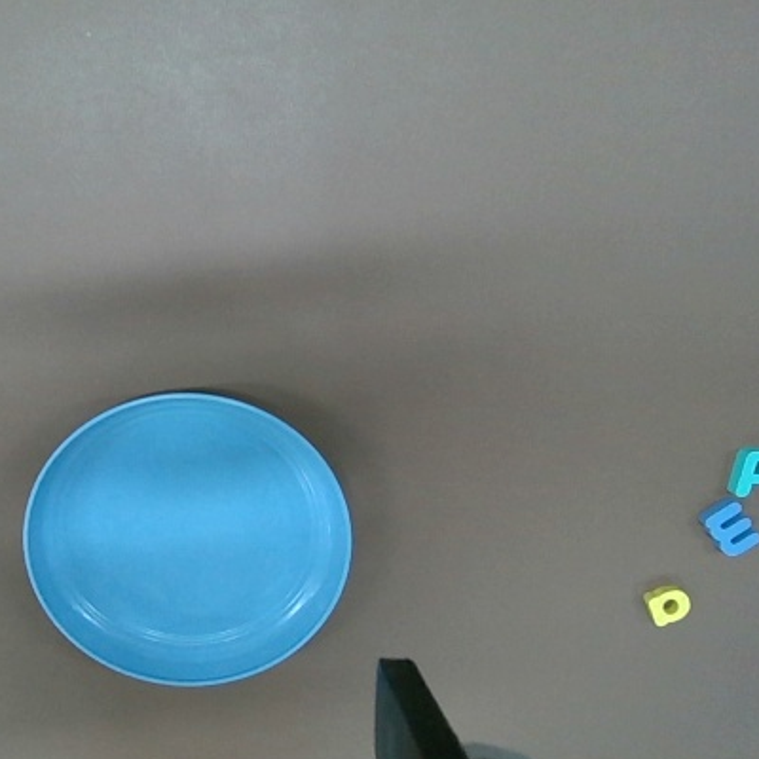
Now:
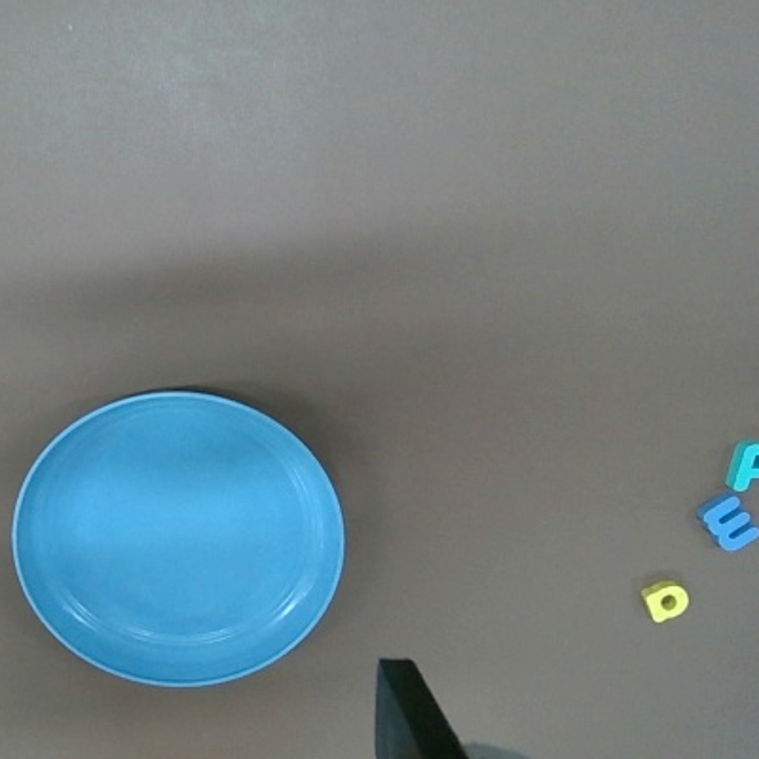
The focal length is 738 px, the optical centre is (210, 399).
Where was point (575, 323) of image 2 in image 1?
[581, 330]
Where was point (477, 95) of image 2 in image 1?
[486, 105]
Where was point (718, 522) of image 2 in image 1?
[719, 528]
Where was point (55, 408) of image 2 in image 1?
[67, 409]
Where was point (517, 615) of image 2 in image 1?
[520, 618]
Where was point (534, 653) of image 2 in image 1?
[537, 656]
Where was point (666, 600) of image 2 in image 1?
[668, 604]
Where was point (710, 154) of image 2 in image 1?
[714, 165]
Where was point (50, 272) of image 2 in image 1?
[64, 274]
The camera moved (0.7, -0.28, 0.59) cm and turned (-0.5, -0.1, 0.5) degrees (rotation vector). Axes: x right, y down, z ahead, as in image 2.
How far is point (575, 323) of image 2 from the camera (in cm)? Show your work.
Same point in image 1: (581, 330)
Lens distortion: small
Corrected for the turn = (581, 330) rotated by (0.5, 0.1, -0.5) degrees = (582, 320)
Disparity in x = 582 − 575 = 7 px, too small to triangulate
Estimated depth ≈ 42.2 cm
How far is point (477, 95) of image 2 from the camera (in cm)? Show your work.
Same point in image 1: (486, 105)
Lens distortion: small
Corrected for the turn = (486, 105) rotated by (0.5, 0.1, -0.5) degrees = (486, 95)
Disparity in x = 486 − 477 = 9 px, too small to triangulate
Estimated depth ≈ 38.5 cm
